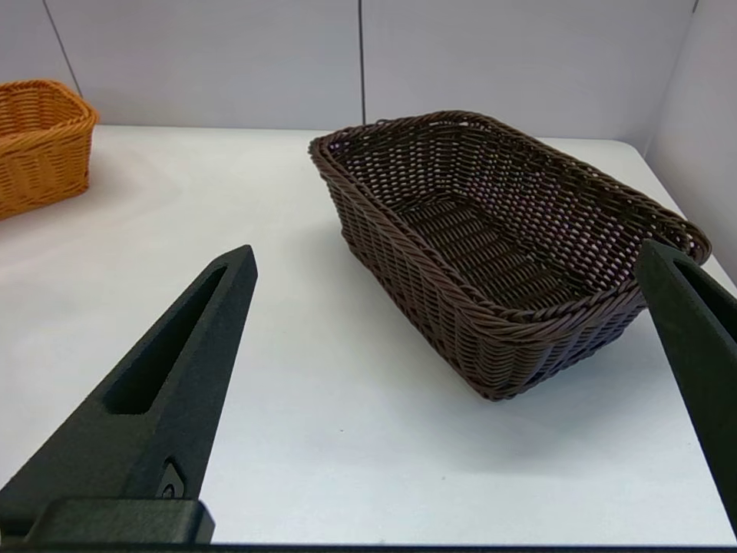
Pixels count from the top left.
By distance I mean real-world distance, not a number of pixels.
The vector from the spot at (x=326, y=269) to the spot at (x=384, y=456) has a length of 0.190 m.
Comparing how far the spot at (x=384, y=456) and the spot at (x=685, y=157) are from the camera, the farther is the spot at (x=685, y=157).
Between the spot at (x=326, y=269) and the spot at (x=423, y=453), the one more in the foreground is the spot at (x=423, y=453).
